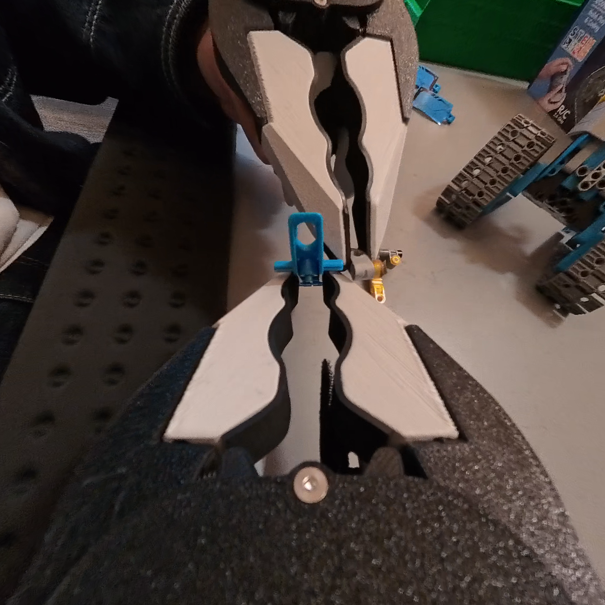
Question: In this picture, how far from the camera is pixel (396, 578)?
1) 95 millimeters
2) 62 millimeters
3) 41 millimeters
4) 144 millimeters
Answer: 3

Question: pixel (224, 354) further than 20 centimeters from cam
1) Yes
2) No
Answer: 2

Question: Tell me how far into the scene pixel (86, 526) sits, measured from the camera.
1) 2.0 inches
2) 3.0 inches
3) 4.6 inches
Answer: 1

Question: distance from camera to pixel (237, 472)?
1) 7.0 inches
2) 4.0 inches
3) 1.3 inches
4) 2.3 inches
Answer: 4

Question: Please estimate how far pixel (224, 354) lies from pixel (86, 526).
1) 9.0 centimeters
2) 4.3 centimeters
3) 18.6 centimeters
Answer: 2

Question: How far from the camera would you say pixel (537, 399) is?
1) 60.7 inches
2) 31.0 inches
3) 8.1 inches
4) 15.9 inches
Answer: 3

